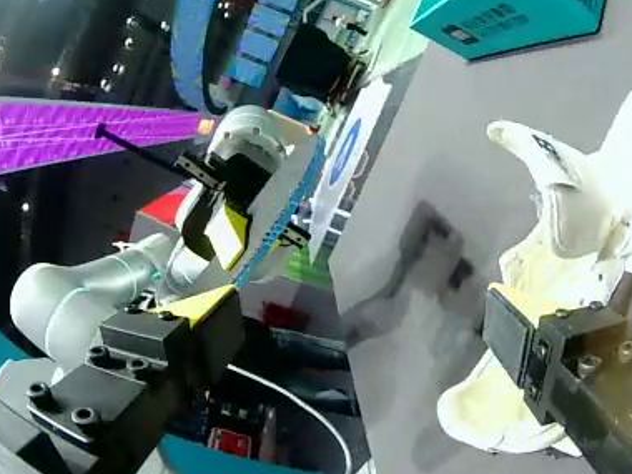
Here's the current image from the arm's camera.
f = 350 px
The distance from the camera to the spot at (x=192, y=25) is 239 inches.
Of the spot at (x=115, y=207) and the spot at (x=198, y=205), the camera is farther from the spot at (x=115, y=207).
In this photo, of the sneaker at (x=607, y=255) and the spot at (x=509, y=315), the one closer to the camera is the spot at (x=509, y=315).
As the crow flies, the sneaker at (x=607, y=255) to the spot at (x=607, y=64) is 10 inches.
